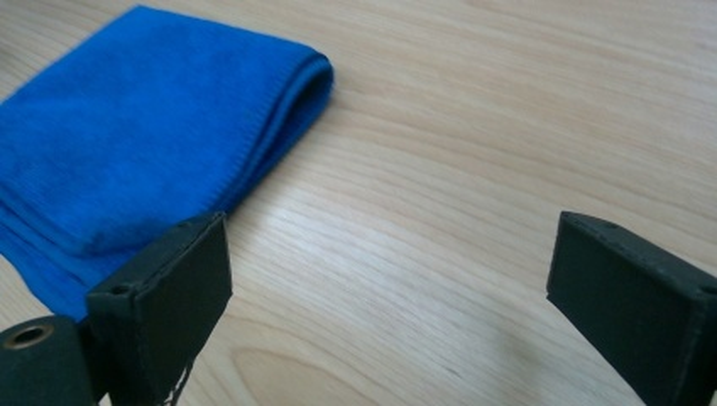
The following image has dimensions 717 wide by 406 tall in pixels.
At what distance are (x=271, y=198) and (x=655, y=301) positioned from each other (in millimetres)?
135

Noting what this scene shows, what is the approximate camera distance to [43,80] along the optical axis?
19.7cm

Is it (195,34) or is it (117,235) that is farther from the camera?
(195,34)

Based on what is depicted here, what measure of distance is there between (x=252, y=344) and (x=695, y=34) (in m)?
0.248

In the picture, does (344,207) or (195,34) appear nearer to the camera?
(344,207)

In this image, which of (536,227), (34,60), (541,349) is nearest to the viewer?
(541,349)

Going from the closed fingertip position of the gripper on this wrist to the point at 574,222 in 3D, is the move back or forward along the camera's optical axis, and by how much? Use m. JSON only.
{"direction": "back", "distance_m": 0.029}

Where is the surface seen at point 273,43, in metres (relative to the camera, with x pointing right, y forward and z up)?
(-0.041, 0.178, 0.078)

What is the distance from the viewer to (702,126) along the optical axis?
0.153 m

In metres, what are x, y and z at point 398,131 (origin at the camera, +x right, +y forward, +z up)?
(0.019, 0.173, 0.034)

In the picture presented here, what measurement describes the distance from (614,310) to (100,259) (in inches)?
6.67

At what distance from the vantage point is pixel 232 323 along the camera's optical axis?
136mm

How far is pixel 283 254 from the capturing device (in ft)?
0.485

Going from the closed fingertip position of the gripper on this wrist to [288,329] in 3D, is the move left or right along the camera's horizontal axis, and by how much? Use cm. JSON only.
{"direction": "left", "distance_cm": 3.4}

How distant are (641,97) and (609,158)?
0.041m

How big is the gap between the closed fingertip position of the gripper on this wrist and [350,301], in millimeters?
39

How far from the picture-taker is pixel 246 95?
16.7 cm

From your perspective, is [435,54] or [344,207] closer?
[344,207]

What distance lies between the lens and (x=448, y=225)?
5.70 inches

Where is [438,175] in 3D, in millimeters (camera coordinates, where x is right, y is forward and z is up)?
(35, 158, 12)

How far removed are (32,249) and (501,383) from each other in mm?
189

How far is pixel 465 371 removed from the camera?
4.65 inches

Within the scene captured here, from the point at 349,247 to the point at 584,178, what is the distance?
0.324ft

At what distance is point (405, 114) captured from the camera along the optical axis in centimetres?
17.8

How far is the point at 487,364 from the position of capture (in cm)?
11.8

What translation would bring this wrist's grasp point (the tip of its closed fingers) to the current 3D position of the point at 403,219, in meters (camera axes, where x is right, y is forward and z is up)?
(0.010, 0.037, 0.000)

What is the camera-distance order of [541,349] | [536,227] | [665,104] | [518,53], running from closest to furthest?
1. [541,349]
2. [536,227]
3. [665,104]
4. [518,53]
